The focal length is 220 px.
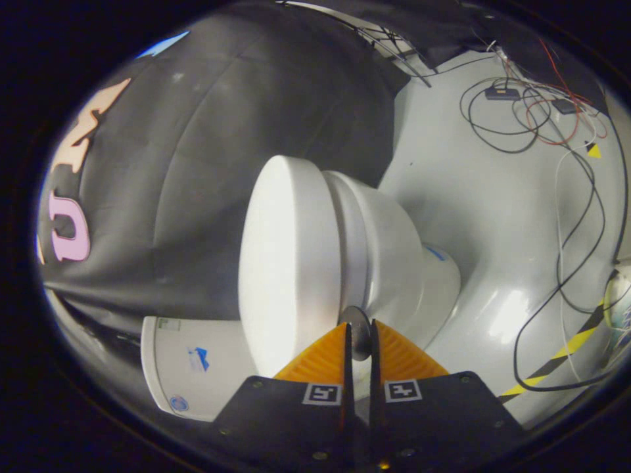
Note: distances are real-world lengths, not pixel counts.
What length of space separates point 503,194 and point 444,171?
0.712ft

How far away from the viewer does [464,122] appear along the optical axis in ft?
1.567

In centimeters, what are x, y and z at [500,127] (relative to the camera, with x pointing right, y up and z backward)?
(48.3, 36.9, -35.3)

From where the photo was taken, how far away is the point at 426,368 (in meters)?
0.073

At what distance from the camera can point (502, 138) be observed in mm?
352

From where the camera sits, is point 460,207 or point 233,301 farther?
point 233,301

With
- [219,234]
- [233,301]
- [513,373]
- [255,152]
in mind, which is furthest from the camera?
[233,301]

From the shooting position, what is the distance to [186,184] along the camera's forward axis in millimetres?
516

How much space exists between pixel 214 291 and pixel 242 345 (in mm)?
353

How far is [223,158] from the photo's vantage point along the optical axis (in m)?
0.520

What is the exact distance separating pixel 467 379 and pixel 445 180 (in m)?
0.621

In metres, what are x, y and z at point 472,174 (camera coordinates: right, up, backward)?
(0.409, 0.202, -0.443)

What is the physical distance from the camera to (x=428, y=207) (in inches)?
21.91

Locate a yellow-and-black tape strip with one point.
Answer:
[564,351]

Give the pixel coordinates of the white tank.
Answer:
[189, 368]

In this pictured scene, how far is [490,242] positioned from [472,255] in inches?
2.21

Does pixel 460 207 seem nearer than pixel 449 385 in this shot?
No

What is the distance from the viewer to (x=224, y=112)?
0.454m

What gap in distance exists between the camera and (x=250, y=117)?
487 mm
